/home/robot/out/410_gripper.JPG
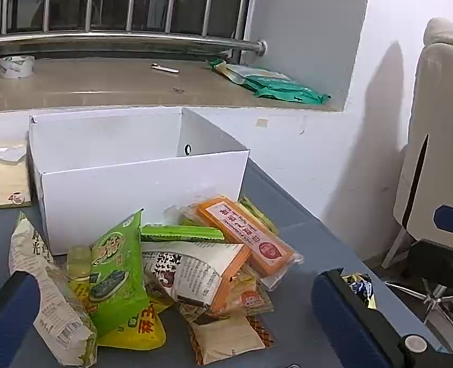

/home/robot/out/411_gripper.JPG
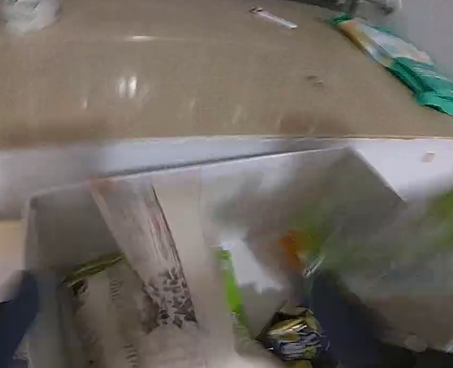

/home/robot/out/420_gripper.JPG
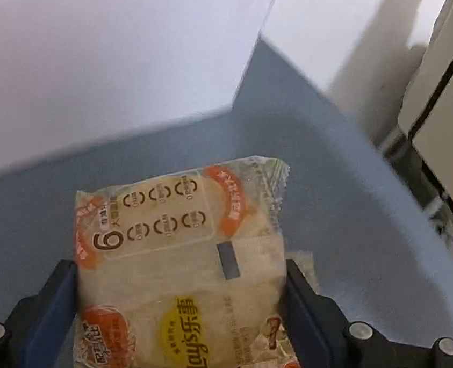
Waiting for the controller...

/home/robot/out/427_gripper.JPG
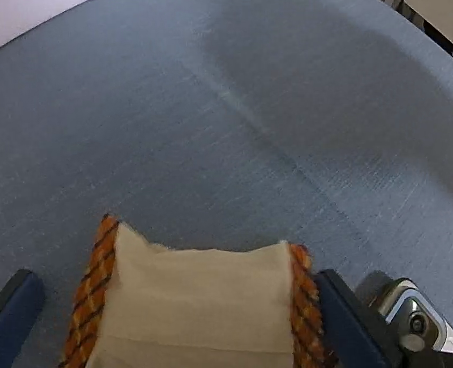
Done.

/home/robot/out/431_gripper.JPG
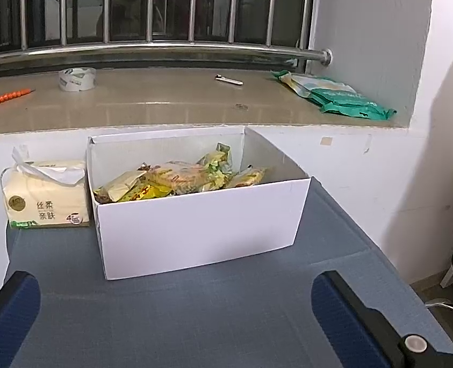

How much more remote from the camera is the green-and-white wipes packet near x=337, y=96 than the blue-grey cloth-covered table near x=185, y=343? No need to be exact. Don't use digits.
forty-six centimetres
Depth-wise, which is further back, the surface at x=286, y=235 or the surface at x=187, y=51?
the surface at x=187, y=51
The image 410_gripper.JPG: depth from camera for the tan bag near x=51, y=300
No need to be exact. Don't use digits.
twenty-five centimetres
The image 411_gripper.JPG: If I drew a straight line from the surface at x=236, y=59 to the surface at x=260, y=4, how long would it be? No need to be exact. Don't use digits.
thirty-four centimetres
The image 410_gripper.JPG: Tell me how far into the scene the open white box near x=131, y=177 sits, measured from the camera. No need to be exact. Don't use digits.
thirty-eight centimetres
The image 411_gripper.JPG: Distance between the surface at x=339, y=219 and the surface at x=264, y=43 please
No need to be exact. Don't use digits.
twenty-eight centimetres
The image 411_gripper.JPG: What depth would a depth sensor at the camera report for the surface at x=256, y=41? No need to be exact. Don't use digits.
forty-six centimetres
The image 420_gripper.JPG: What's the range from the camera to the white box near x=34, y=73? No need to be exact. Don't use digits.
fourteen centimetres
